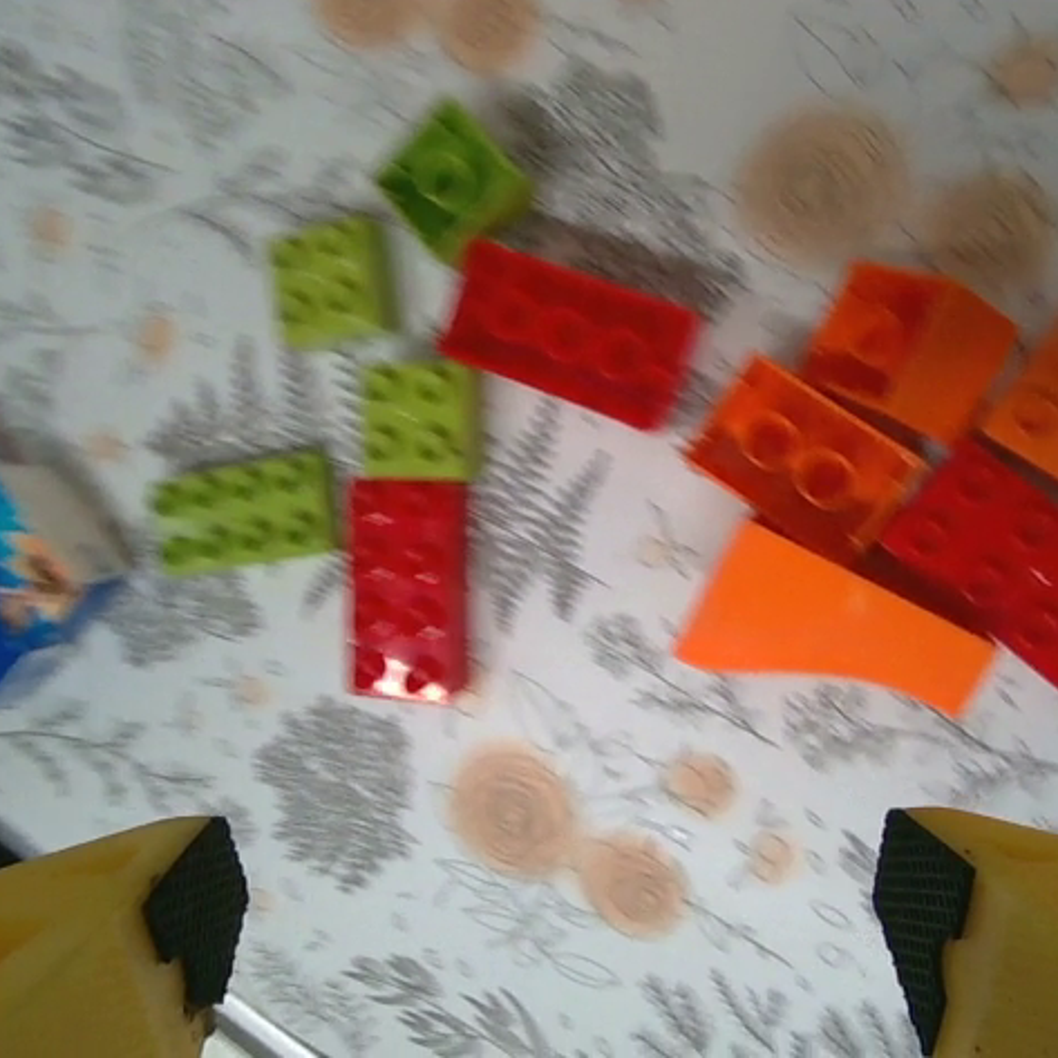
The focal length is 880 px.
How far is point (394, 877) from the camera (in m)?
0.276
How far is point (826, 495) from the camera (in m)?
0.208
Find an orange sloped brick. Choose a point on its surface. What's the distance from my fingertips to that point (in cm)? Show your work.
Where the fingertips would meet: pixel (561, 853), depth ≈ 9.3 cm
Orange sloped brick: pixel (779, 609), depth ≈ 20.3 cm
Forward = object depth - fingertip depth = 20.3 - 9.3 = 11.0 cm
Right of the fingertips ≈ 5.2 cm
Down from the fingertips ≈ -1.5 cm
Straight-line distance = √(forward² + right² + down²) = √(11.0² + 5.2² + (-1.5)²) = 12.3 cm
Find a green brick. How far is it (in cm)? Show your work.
Position in the image: (450, 184)
Opposite edges: (412, 138), (491, 229)
Apparent span = √((491 - 412)² + (229 - 138)²) = 121 px
Actual span ≈ 3.3 cm
Depth = focal length · actual span / apparent span = 880 · 3.3 / 121 = 24.0 cm
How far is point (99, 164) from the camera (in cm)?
29.1
